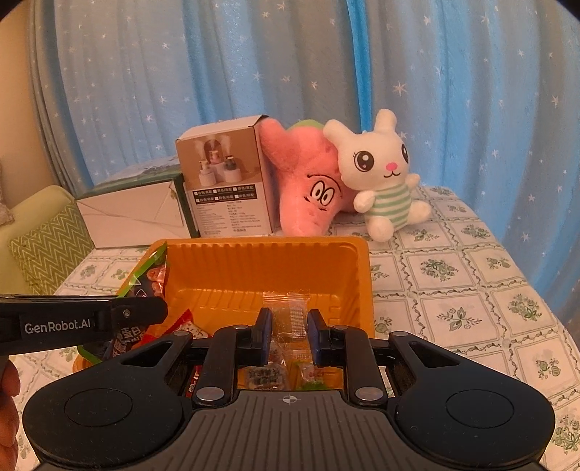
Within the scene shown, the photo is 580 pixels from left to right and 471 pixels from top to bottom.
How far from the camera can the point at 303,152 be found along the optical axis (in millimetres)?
400

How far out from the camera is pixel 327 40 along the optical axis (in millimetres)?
417

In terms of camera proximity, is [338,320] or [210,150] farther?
[210,150]

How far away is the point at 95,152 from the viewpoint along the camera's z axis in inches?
36.58

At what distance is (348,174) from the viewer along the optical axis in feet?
1.213

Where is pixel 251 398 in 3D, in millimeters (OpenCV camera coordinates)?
(-9, 34, 55)

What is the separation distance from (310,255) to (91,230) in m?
0.485

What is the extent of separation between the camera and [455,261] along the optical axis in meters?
0.335

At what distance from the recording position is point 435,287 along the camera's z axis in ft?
0.995

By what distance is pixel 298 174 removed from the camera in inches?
16.13

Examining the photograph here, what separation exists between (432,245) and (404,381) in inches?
14.05

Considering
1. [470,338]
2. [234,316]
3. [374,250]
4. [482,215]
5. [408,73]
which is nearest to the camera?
[470,338]

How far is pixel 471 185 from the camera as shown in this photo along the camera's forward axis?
0.560m

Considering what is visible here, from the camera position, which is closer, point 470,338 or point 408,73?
point 470,338

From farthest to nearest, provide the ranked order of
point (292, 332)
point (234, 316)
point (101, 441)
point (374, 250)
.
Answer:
point (374, 250) → point (234, 316) → point (292, 332) → point (101, 441)

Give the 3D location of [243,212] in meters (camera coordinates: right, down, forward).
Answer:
(-0.076, -0.063, 0.443)

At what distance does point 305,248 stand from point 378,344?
0.209m

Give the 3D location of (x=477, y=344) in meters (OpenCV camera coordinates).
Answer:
(0.201, 0.100, 0.226)

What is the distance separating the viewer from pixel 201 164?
0.400m

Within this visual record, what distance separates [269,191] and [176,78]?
0.537 meters

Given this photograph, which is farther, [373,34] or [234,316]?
[373,34]

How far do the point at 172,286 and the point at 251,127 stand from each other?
25.1 cm

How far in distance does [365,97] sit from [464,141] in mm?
262
